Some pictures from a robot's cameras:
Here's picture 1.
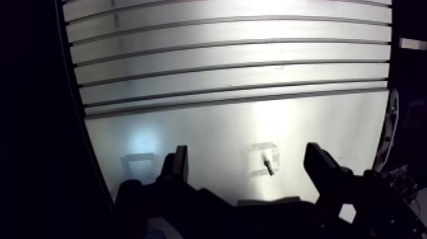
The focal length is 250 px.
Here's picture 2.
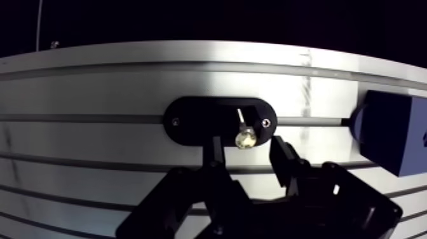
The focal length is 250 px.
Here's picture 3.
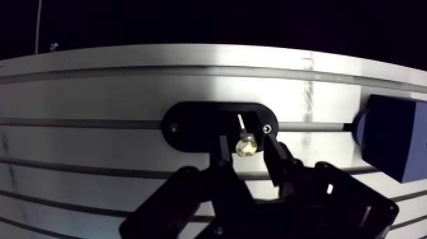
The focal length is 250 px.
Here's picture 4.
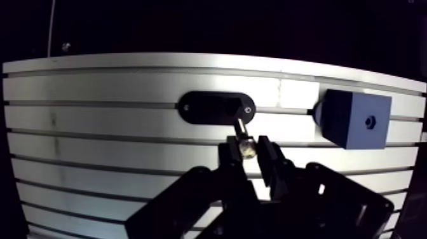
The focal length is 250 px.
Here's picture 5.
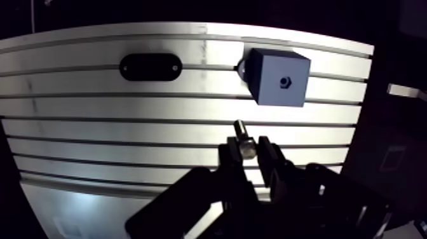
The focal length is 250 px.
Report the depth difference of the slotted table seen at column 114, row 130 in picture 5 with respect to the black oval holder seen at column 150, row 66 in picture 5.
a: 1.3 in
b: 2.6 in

b

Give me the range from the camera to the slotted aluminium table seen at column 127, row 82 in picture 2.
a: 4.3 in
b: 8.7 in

b

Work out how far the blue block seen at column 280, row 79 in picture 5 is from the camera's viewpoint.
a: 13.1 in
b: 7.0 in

a

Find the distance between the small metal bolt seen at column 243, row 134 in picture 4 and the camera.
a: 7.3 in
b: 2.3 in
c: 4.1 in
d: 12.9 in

a

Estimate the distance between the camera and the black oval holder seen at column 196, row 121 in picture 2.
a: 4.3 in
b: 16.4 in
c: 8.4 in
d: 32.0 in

c

